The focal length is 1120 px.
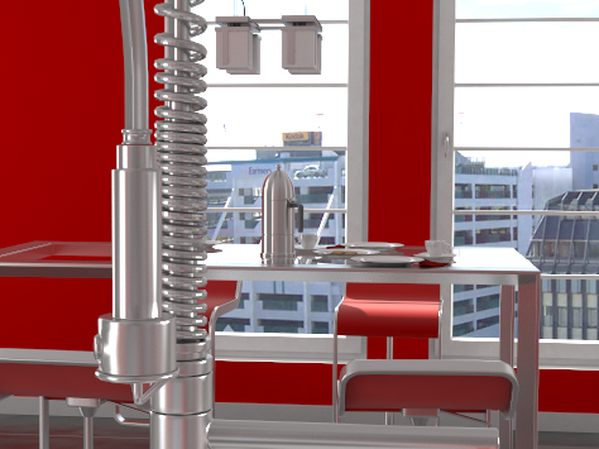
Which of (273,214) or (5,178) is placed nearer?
(273,214)

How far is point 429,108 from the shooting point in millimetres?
5374

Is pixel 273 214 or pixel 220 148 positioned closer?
pixel 273 214

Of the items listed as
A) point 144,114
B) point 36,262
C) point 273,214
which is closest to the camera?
point 144,114

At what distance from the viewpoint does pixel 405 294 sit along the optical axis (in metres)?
4.48

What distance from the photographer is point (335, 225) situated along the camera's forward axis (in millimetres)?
5575

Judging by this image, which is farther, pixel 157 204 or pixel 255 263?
pixel 255 263

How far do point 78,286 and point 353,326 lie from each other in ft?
6.36

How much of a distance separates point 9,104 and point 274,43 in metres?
1.36

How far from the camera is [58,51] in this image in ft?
18.1

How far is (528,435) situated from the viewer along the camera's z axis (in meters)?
3.13

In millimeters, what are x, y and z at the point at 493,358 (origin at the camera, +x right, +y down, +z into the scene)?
(956, 661, 5543)

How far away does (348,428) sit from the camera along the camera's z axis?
0.71 meters

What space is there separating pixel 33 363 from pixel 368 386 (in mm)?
776

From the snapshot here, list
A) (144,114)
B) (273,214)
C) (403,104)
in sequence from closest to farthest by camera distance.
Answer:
(144,114) < (273,214) < (403,104)

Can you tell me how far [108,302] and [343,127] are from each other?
1462mm

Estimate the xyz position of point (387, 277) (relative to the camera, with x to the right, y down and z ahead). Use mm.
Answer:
(247, 150, 3161)

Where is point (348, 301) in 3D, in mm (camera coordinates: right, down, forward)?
(191, 304, 4415)

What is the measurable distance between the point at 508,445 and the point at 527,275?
37.6 inches

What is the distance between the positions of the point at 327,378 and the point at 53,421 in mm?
1368

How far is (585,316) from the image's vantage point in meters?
5.48

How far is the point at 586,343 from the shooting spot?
5479mm

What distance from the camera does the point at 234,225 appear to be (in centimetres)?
562
